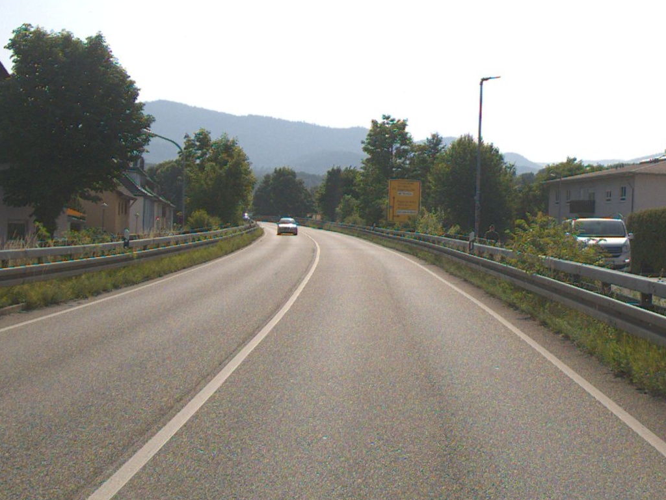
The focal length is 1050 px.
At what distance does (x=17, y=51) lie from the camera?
191 ft

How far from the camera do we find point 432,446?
712 cm

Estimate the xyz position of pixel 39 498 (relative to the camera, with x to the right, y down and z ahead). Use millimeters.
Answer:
(-1618, 1308, 5993)

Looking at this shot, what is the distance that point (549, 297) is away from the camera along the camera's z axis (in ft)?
53.6

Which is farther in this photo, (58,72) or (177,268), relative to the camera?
(58,72)

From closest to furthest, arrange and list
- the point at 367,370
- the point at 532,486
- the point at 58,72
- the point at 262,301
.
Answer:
the point at 532,486, the point at 367,370, the point at 262,301, the point at 58,72

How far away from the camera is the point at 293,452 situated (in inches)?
274

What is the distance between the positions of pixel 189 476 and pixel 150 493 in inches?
16.6

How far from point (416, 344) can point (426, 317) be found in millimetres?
3358

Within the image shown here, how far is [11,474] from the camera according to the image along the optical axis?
21.4 feet

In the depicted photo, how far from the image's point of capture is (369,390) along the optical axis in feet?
30.7

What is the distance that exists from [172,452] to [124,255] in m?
20.0

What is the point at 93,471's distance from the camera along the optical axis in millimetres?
6497

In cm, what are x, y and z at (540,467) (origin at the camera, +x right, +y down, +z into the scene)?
(132, 132, 663)

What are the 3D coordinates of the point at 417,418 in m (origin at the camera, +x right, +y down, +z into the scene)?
(0.66, 1.25, 8.21)

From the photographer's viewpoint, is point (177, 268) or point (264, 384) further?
point (177, 268)

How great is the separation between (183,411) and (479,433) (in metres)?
2.41

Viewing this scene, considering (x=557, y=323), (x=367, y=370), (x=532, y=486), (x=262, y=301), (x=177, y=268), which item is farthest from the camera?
(x=177, y=268)

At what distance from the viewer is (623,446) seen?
705 centimetres

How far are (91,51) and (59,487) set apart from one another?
177 ft

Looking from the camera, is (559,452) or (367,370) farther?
(367,370)

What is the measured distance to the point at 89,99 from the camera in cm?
5734

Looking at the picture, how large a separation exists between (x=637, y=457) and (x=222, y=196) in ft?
217
